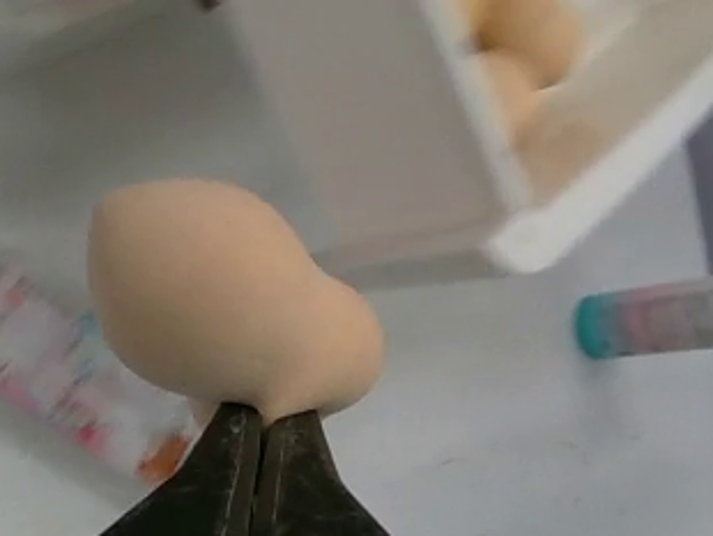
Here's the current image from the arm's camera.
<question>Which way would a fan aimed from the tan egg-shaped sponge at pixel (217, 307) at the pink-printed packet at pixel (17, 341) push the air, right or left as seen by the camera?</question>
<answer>left</answer>
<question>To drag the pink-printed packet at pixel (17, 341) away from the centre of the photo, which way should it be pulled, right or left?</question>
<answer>left</answer>
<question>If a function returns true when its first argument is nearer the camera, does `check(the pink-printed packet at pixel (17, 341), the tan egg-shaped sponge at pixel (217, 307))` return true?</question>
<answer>no</answer>
